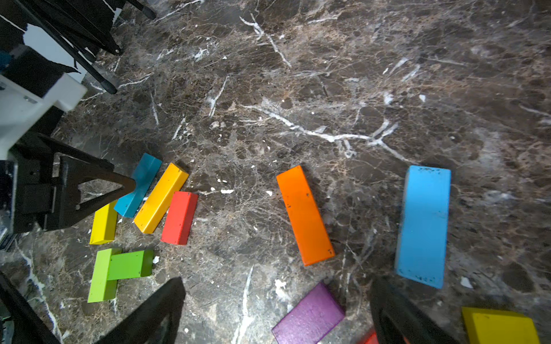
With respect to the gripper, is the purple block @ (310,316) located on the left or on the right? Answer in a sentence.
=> For alignment with the purple block @ (310,316), the direction of travel is right.
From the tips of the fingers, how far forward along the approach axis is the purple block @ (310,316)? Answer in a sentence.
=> The approach-axis offset between the TCP and the purple block @ (310,316) is 1.3 inches.
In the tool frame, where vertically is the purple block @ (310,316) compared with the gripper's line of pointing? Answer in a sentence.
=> In the end effector's frame, the purple block @ (310,316)'s up/down displacement from the approach line is 3.1 inches down.
